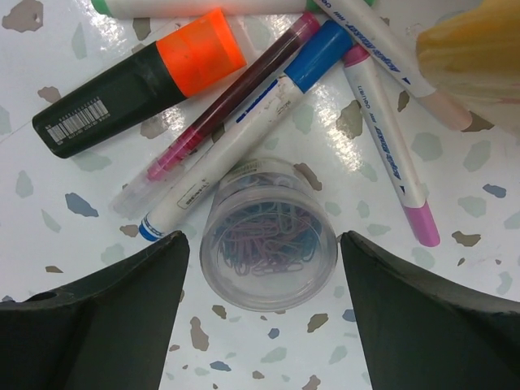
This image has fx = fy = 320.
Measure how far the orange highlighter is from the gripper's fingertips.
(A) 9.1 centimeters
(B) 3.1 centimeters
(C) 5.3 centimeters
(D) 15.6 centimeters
(A)
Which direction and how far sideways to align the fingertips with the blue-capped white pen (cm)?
Left: 0.9 centimeters.
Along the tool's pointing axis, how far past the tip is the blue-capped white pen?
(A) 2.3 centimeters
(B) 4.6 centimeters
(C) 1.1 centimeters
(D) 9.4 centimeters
(B)
